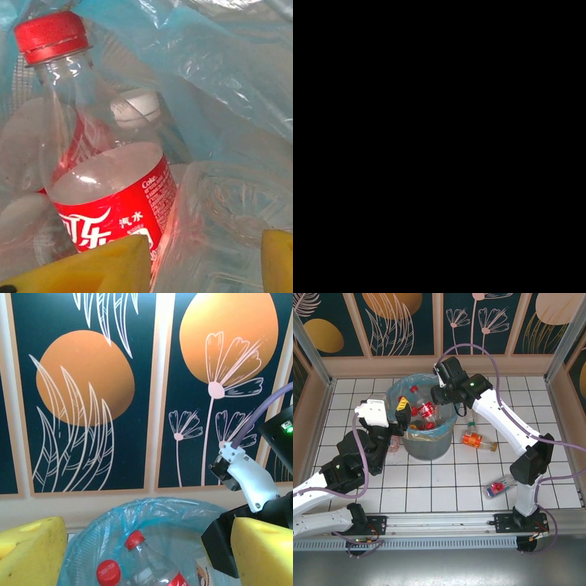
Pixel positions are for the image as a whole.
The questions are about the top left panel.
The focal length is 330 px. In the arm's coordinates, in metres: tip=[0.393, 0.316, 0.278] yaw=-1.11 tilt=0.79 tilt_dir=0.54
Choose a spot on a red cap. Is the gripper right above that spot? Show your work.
Red cap: at (50, 36)
Spot straight below the gripper: (222, 242)
Gap right in the picture ≈ -0.064 m
Gap up in the picture ≈ 0.085 m
Picture right, in the arm's axes = (cos(yaw), sin(yaw)) = (cos(-1.11), sin(-1.11)) = (0.445, -0.896)
Picture up, in the arm's axes = (-sin(yaw), cos(yaw)) = (0.896, 0.445)
Move = gap right * picture right + gap up * picture up = -0.064 * (0.445, -0.896) + 0.085 * (0.896, 0.445) = (0.048, 0.095) m
Goal = tip + move = (0.393, 0.316) + (0.048, 0.095) = (0.441, 0.411) m
Length of the move = sqrt(0.048^2 + 0.095^2) = 0.106 m
Lined up (within 0.02 m)? 0.106 >= 0.02, so no
